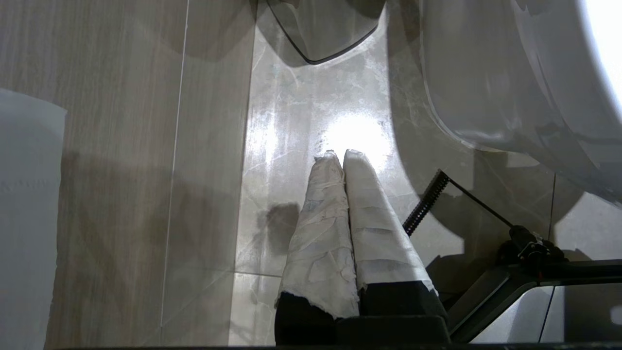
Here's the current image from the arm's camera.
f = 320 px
pixel (49, 38) depth estimate (cm)	19.5
Distance (pixel (487, 167), pixel (529, 24)) (cm)	40.3
pixel (49, 38) distance from pixel (410, 165) (cm)	55.7
deeper object, pixel (529, 24) vs pixel (487, 167)	pixel (487, 167)
pixel (410, 165) depth from viewpoint (cm)	61.8
